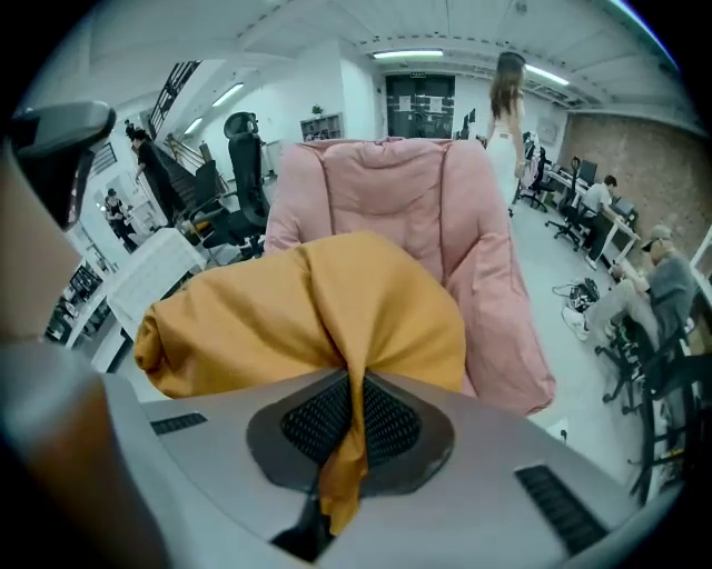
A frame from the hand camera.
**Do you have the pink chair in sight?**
yes

